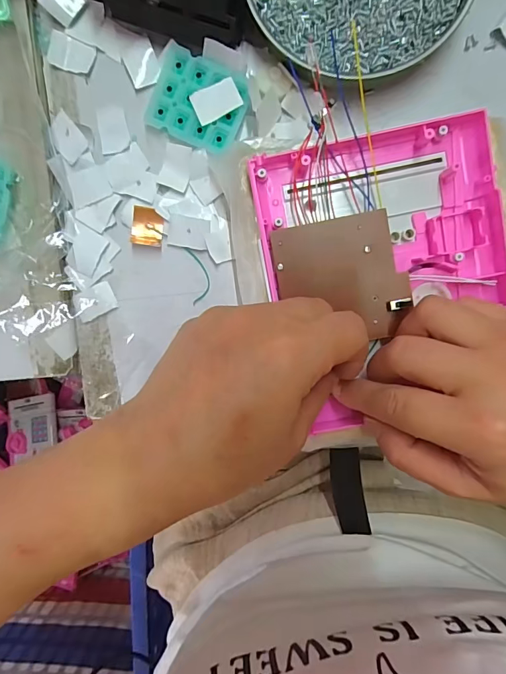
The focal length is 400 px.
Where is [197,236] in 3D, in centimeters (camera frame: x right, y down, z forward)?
(-3.7, -6.7, 26.6)

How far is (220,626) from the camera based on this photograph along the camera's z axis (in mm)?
222

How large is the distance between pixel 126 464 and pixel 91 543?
3.2cm

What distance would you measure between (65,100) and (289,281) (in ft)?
0.642

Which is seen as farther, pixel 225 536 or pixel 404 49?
pixel 225 536

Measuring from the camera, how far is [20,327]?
0.889 ft

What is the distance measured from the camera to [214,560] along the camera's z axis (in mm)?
330

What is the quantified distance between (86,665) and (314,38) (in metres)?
0.685

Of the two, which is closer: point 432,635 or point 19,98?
point 432,635

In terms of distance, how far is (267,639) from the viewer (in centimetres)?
19.7

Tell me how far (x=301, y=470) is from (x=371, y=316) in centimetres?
17.3

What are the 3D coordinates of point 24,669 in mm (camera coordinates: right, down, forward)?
(-278, 405, 487)

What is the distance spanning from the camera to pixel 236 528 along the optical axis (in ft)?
1.113

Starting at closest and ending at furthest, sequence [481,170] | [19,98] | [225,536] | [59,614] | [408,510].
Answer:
[481,170]
[19,98]
[408,510]
[225,536]
[59,614]

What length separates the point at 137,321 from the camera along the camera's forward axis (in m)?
0.281

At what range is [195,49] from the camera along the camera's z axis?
0.824 ft

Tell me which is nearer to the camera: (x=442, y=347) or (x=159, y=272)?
(x=442, y=347)

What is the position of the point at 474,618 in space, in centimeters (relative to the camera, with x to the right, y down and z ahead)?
(10.2, 12.9, 18.4)

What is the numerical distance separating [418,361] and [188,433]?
11.2 cm

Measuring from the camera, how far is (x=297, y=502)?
335 mm

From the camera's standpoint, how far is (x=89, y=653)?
0.511 meters

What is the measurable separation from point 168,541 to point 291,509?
13.6 cm

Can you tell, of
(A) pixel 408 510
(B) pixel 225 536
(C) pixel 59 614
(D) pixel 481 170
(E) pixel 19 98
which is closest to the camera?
(D) pixel 481 170
